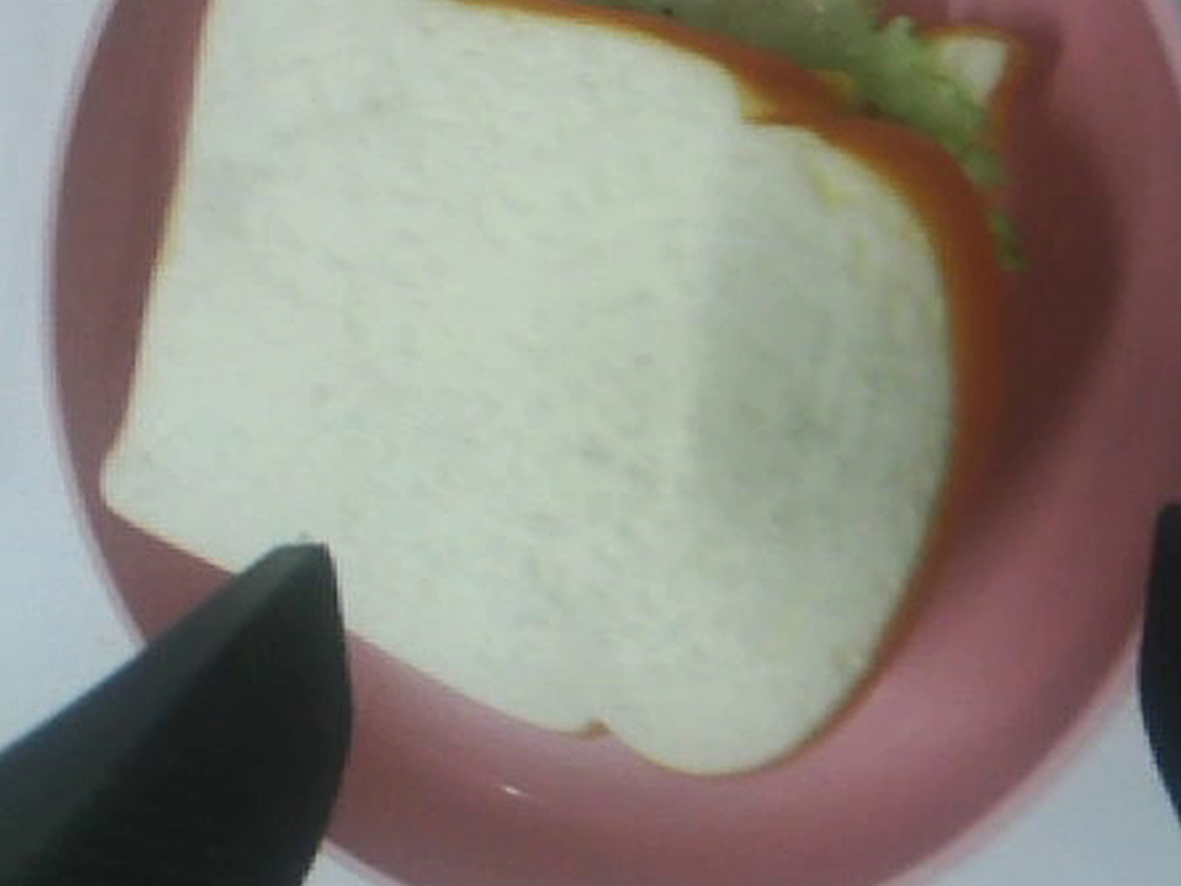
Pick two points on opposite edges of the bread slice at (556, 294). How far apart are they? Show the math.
Real size ≈ 9.8 cm
Endpoints: (409, 662), (665, 24)
Size in pixels = √((665 - 409)² + (662 - 24)²) = 687 px
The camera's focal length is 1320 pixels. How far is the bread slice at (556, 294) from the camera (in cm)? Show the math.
Depth = focal length × real size / size in pixels = 1320 × 9.8 / 687 = 18.8 cm
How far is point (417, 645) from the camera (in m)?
0.19
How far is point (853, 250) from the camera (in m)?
0.16
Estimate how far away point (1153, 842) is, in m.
0.21
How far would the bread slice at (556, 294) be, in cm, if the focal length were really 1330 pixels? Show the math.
Depth = focal length × real size / size in pixels = 1330 × 9.8 / 687 = 19.0 cm
